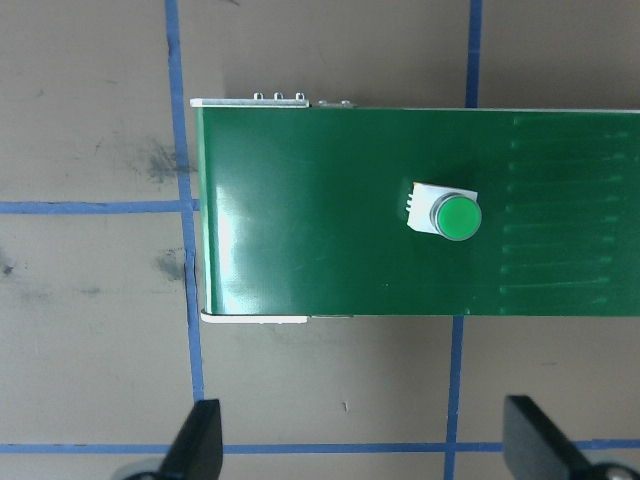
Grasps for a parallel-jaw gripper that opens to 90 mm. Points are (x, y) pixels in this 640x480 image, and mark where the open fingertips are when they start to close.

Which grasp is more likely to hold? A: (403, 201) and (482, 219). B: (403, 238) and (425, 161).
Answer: A

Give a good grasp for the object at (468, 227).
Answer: [[436, 247], [450, 170]]

